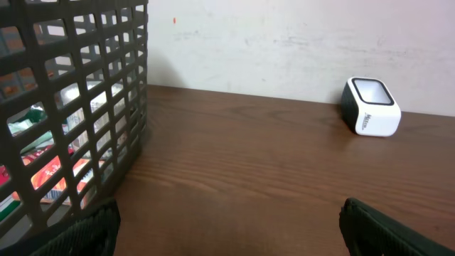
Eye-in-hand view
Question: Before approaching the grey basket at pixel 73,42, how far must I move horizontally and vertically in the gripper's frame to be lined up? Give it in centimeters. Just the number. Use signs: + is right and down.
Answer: [-11.6, -5.5]

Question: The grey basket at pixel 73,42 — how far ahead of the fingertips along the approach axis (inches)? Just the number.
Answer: 4.4

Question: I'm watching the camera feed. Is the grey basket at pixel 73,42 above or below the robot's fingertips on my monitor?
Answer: above

